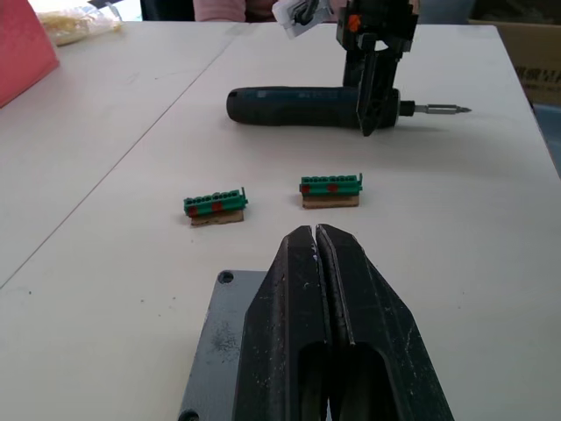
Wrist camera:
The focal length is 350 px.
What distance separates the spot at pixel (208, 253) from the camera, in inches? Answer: 9.5
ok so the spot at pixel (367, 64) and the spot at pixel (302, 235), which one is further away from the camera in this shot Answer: spot at pixel (367, 64)
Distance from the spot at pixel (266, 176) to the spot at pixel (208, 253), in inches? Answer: 3.5
